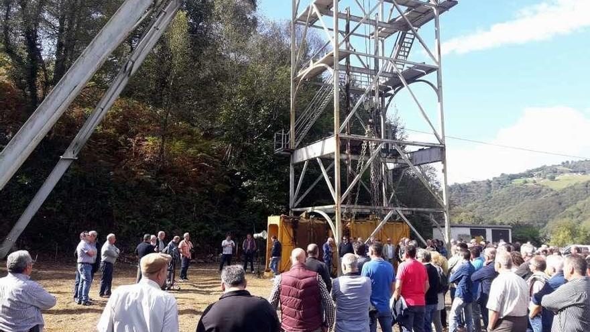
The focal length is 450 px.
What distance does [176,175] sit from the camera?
81.7 feet

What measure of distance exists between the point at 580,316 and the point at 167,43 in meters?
24.6

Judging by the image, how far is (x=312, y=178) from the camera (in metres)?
26.1

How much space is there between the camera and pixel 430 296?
7512mm

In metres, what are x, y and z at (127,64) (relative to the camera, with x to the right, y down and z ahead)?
(-5.65, -3.43, 15.11)

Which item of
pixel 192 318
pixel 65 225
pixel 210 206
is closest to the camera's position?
pixel 192 318

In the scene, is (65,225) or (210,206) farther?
(210,206)

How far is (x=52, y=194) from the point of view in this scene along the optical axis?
21500mm

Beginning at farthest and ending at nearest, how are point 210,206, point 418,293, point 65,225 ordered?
point 210,206 > point 65,225 > point 418,293

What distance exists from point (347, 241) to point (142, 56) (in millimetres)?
9523

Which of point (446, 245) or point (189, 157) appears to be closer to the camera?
point (446, 245)

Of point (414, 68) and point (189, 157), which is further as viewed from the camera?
point (189, 157)

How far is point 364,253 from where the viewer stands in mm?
7879

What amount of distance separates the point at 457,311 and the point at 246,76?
21998 millimetres

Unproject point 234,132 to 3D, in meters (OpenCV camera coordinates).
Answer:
(-3.52, -1.97, 26.34)

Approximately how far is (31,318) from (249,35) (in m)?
31.4

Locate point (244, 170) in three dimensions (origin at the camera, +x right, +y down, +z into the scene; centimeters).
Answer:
(-290, 23, 2569)

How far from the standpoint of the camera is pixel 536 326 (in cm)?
619

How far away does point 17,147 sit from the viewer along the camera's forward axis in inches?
420

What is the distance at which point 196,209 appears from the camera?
24.5 metres

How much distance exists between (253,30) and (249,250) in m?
22.4

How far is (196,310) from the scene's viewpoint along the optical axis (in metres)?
10.7

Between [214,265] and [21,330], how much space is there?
55.7ft
